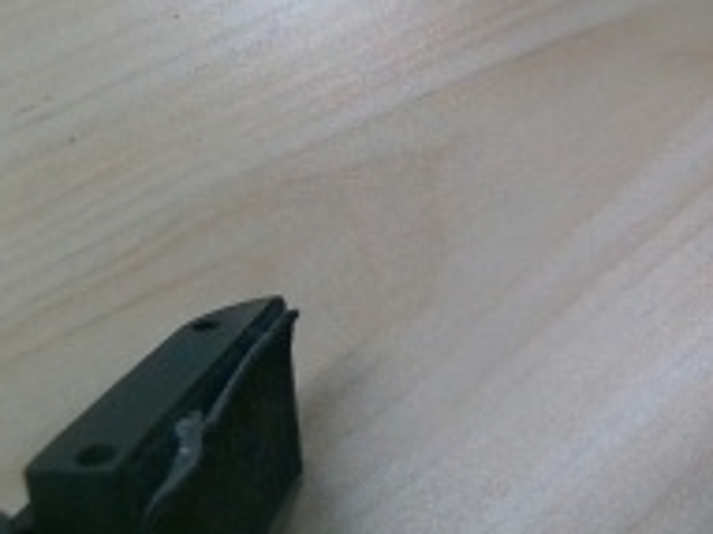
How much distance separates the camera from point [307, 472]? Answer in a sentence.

It's about 10 cm away.

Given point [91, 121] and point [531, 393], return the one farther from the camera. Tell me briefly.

Point [91, 121], I'd say.

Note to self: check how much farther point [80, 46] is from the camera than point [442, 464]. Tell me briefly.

by 5 cm

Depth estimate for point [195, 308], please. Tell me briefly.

Looks like 12 cm.

